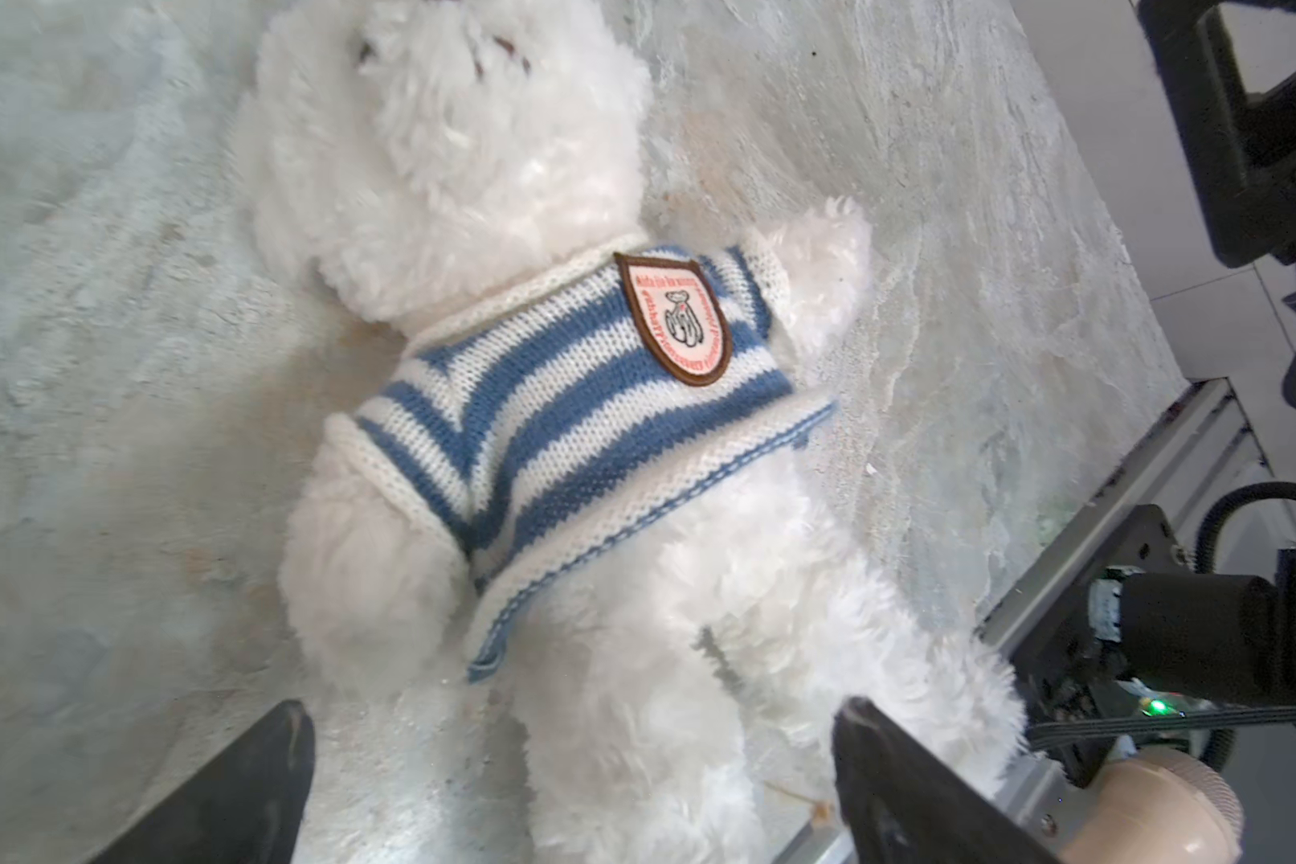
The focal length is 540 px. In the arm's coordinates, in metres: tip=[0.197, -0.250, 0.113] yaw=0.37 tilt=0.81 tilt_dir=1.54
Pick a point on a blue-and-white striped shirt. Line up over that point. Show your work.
Blue-and-white striped shirt: at (541, 432)
Where the gripper would land: (491, 681)
Offset right in the image ≈ 0.004 m
Offset up in the image ≈ 0.055 m
Image right, in the arm's axes = (cos(yaw), sin(yaw)) = (cos(0.37), sin(0.37)) = (0.932, 0.362)
Image up, in the arm's axes = (-sin(yaw), cos(yaw)) = (-0.362, 0.932)
Move = offset right × image right + offset up × image up = 0.004 × (0.932, 0.362) + 0.055 × (-0.362, 0.932) = (-0.016, 0.053) m
Goal = tip + move = (0.197, -0.250) + (-0.016, 0.053) = (0.181, -0.197) m
Distance to move = √((-0.016)² + 0.053²) = 0.055 m
Already lined up (within 0.02 m)? 0.055 ≥ 0.02, so no
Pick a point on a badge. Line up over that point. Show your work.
Badge: at (674, 305)
Where the gripper would land: (491, 681)
Offset right in the image ≈ 0.039 m
Offset up in the image ≈ 0.089 m
Image right, in the arm's axes = (cos(yaw), sin(yaw)) = (cos(0.37), sin(0.37)) = (0.932, 0.362)
Image up, in the arm's axes = (-sin(yaw), cos(yaw)) = (-0.362, 0.932)
Move = offset right × image right + offset up × image up = 0.039 × (0.932, 0.362) + 0.089 × (-0.362, 0.932) = (0.004, 0.097) m
Goal = tip + move = (0.197, -0.250) + (0.004, 0.097) = (0.201, -0.153) m
Distance to move = √(0.004² + 0.097²) = 0.097 m
Already lined up (within 0.02 m)? 0.097 ≥ 0.02, so no
